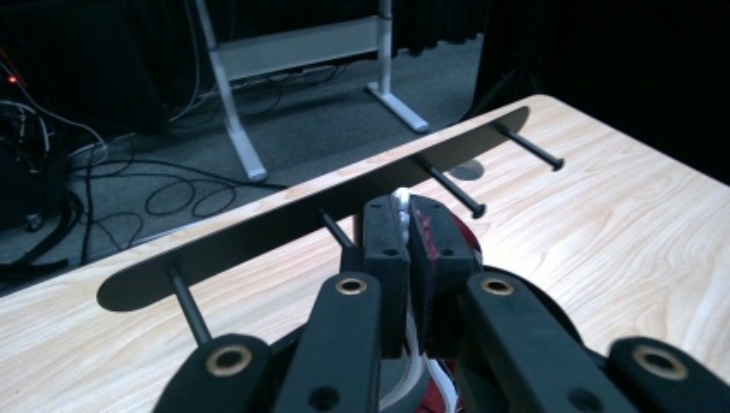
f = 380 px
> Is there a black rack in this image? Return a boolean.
true
